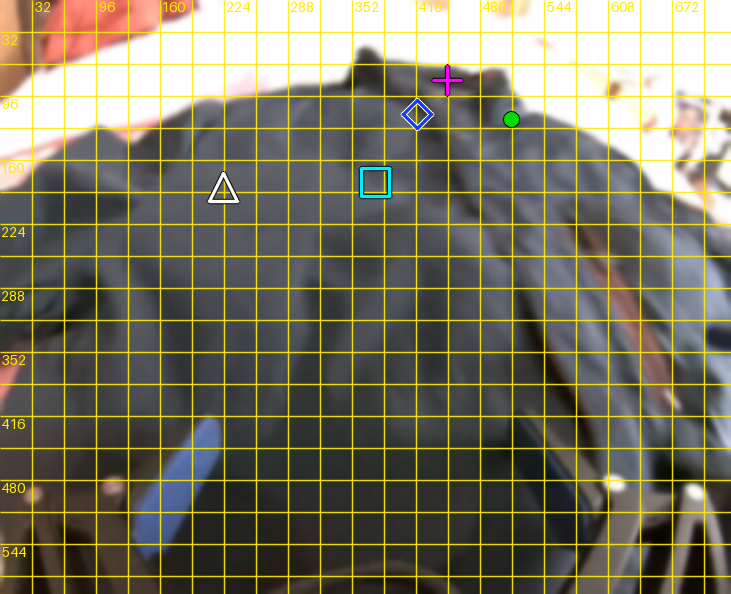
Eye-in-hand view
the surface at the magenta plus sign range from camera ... 10 inches
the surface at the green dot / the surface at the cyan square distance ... 7 inches
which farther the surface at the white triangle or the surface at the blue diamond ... the surface at the blue diamond
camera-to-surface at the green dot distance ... 8 inches
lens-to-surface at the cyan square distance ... 6 inches
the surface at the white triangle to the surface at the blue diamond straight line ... 6 inches
